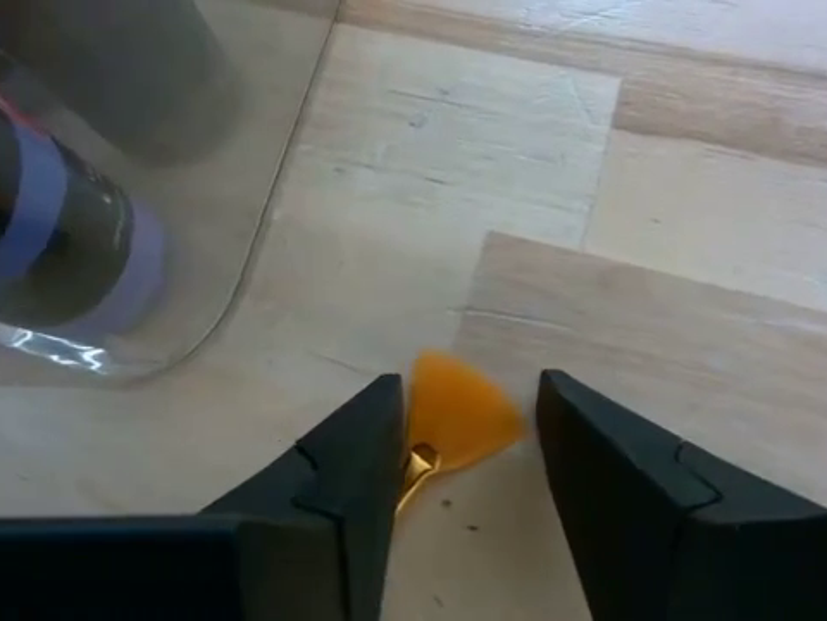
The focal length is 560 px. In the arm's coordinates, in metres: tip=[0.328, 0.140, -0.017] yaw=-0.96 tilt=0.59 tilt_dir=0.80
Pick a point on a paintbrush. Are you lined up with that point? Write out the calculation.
Paintbrush: pixel (462, 414)
Where the gripper would land: (484, 399)
Error right in the image: about -0.004 m
Error up in the image: about -0.004 m
Image right, in the arm's axes = (cos(yaw), sin(yaw)) = (cos(-0.96), sin(-0.96)) = (0.574, -0.819)
Image up, in the arm's axes = (-sin(yaw), cos(yaw)) = (0.819, 0.574)
Move = error right * image right + error up * image up = -0.004 * (0.574, -0.819) + (-0.004) * (0.819, 0.574) = (-0.006, 0.001) m
New position = tip + move = (0.328, 0.140) + (-0.006, 0.001) = (0.322, 0.141) m
Distance to move = sqrt((-0.006)^2 + 0.001^2) = 0.006 m
Lined up (within 0.02 m)? 0.006 < 0.02, so yes
